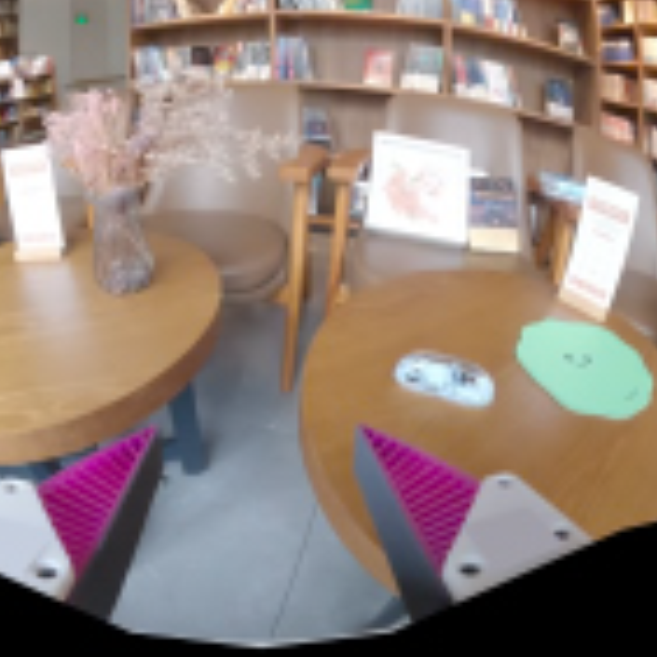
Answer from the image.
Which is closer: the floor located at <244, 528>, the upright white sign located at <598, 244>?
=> Looks like the upright white sign.
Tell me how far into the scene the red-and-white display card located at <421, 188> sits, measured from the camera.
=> 1085mm.
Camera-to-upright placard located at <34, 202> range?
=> The upright placard located at <34, 202> sits about 565mm away.
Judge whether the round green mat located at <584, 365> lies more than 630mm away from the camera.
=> No.
